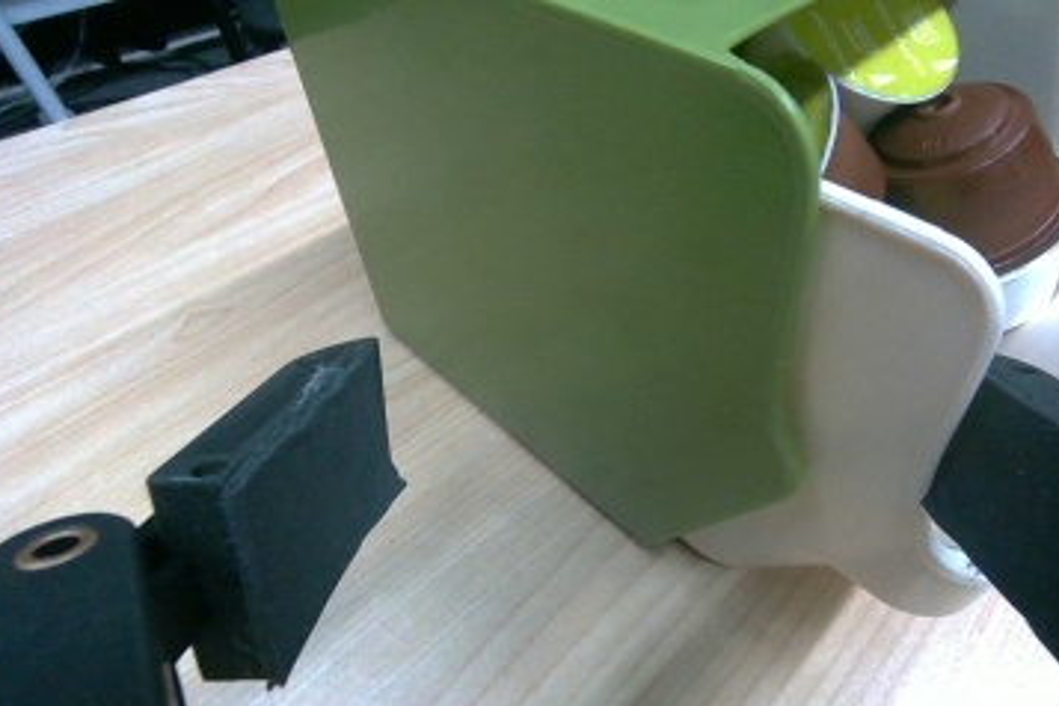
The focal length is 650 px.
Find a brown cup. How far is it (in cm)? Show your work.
Position in the image: (980, 179)
Endpoints: (929, 104), (1027, 259)
Span in the image = √((1027 − 929)² + (259 − 104)²) = 183 px
Real span ≈ 4.6 cm
Depth = focal length × real span / span in the image = 650 × 4.6 / 183 = 16.3 cm
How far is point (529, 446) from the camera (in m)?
0.19
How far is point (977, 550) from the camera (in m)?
0.08
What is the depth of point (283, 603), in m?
0.07
